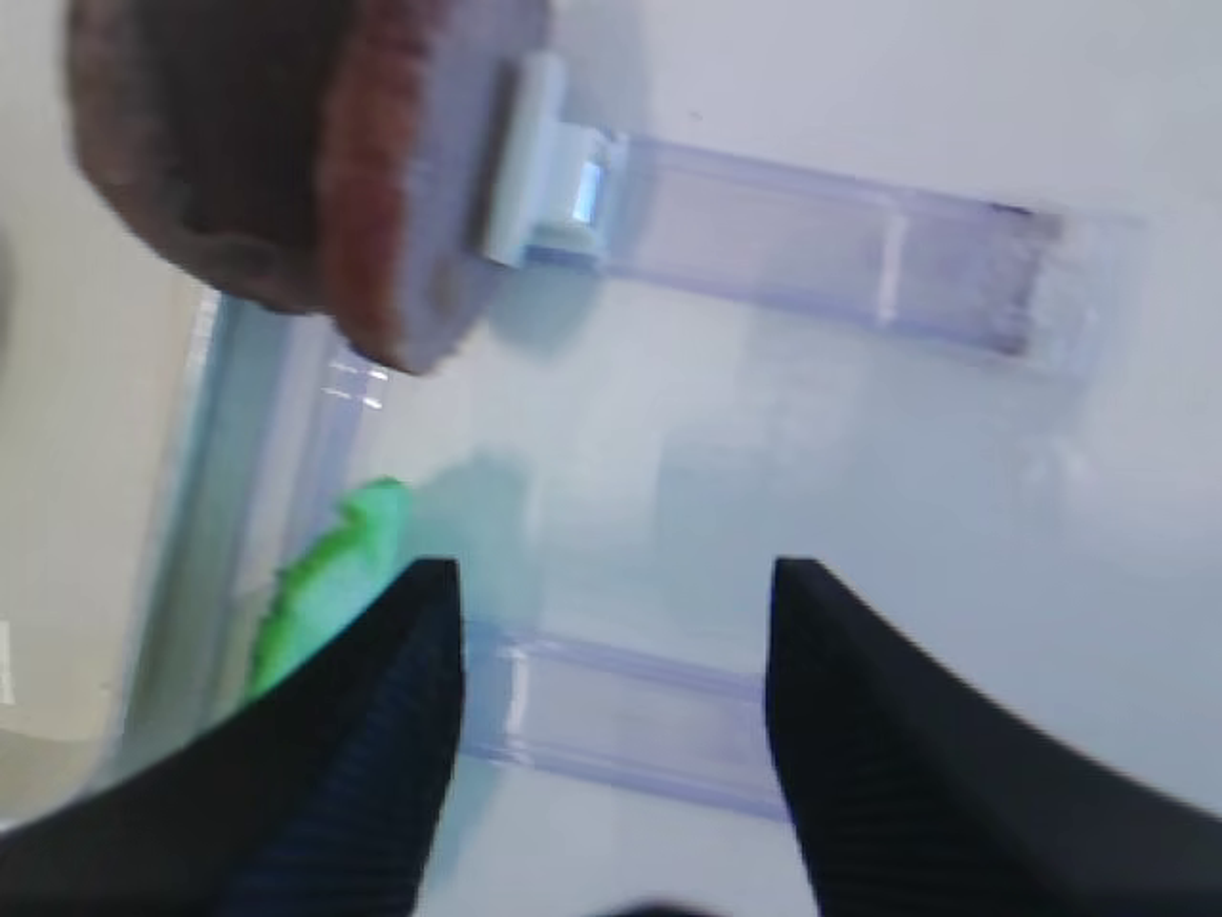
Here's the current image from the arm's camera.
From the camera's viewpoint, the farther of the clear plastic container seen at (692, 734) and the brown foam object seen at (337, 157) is the clear plastic container.
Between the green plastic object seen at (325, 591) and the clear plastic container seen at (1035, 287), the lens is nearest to the green plastic object.
